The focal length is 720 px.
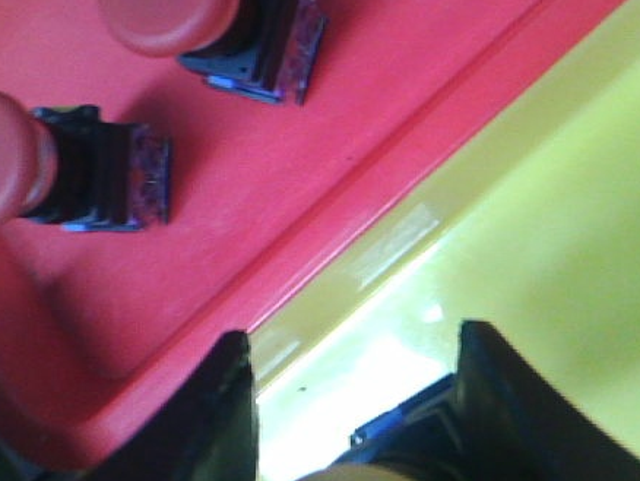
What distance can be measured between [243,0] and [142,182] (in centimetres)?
7.9

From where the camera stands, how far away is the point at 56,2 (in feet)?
0.91

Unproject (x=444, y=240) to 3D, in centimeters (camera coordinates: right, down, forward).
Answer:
(4.0, 0.0, 23.1)

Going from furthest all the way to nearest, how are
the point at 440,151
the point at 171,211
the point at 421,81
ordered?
1. the point at 171,211
2. the point at 421,81
3. the point at 440,151

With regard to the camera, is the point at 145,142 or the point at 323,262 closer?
the point at 323,262

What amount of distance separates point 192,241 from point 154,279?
0.02 m

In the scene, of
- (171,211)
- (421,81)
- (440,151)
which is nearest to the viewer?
(440,151)

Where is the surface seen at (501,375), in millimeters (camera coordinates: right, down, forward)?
(24, 18, 97)

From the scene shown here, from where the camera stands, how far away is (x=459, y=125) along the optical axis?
198 mm

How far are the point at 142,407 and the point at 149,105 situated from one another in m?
0.11

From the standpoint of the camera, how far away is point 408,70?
233mm

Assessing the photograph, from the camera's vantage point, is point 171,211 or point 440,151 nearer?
point 440,151

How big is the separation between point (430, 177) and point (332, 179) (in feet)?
0.16

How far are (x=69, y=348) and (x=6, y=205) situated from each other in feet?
0.30

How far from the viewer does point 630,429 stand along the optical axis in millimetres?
214

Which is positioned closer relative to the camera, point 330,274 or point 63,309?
point 330,274

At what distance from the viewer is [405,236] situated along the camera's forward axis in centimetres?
22.4

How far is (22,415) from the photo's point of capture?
0.778ft

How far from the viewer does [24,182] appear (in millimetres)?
191

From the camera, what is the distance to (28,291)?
0.28 m

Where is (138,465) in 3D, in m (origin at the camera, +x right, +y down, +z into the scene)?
(-0.019, 0.024, 0.081)

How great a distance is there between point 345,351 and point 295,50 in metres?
0.10

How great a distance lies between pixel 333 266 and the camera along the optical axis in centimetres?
21.5
